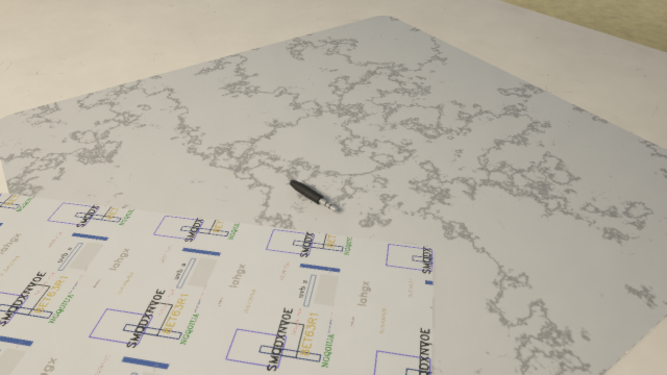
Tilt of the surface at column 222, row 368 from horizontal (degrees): 0
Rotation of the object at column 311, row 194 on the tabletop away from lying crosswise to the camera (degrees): 42
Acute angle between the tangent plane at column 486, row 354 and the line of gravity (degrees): 90
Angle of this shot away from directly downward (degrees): 49
